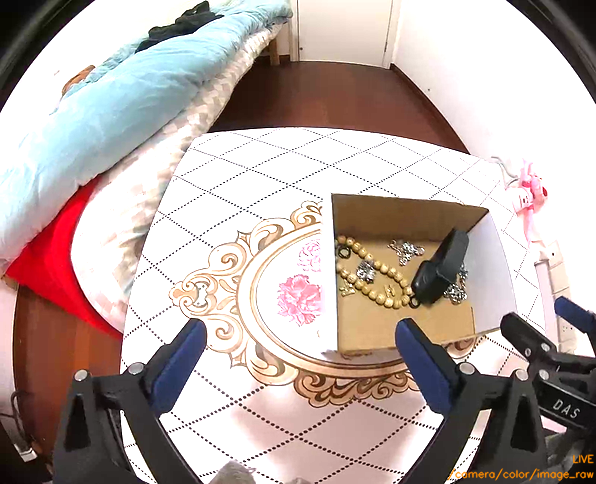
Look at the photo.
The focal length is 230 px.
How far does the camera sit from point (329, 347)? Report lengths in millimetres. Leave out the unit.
127
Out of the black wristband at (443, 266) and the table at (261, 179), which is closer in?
black wristband
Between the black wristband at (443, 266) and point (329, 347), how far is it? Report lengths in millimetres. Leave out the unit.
126
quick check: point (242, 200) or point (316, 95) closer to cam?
point (242, 200)
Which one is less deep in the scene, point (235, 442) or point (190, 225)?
point (235, 442)
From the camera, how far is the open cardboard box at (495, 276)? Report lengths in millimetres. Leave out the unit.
164
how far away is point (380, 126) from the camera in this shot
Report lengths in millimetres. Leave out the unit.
1052
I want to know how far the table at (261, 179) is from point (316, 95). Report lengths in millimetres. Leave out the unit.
1295
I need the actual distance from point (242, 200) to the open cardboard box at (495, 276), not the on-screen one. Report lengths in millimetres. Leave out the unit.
294
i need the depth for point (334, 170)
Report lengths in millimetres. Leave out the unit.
284
